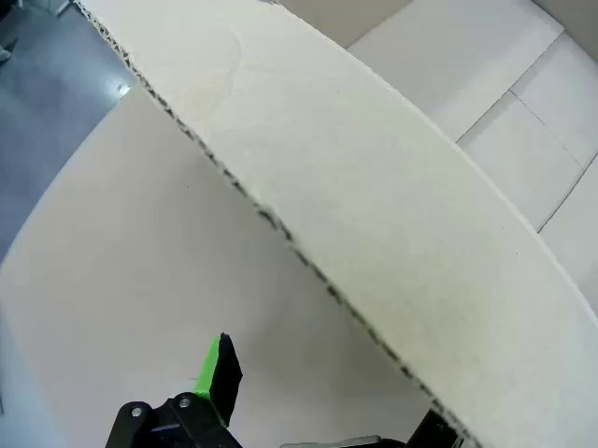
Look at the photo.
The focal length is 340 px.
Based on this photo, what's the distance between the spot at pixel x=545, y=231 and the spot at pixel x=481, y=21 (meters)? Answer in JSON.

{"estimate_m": 0.198}

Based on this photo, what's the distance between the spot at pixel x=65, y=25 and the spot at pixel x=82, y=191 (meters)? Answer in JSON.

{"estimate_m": 2.426}

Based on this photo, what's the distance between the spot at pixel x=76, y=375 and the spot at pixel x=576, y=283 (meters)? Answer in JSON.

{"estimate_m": 0.481}

